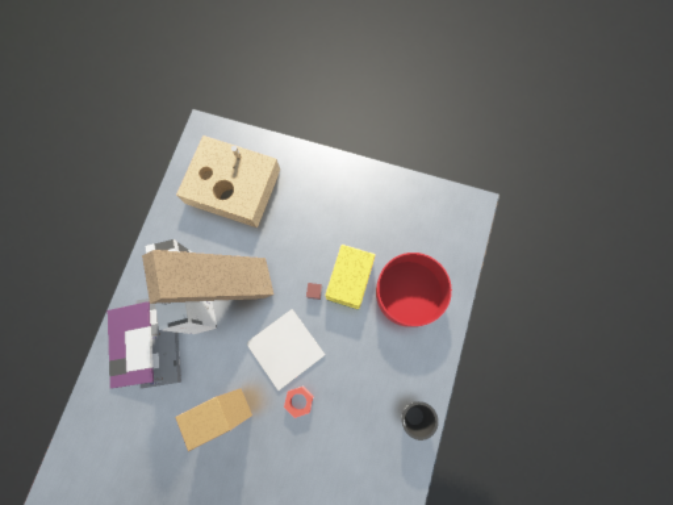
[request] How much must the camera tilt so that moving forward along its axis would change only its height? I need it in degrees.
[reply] 13
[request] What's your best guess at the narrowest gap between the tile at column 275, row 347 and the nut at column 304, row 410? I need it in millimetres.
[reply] 10
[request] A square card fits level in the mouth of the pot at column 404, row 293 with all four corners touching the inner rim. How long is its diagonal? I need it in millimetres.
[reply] 105
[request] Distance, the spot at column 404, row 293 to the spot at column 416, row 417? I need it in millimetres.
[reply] 185
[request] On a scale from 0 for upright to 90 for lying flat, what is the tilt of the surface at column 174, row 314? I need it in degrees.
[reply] 90
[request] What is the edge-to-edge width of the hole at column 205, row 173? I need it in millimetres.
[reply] 24
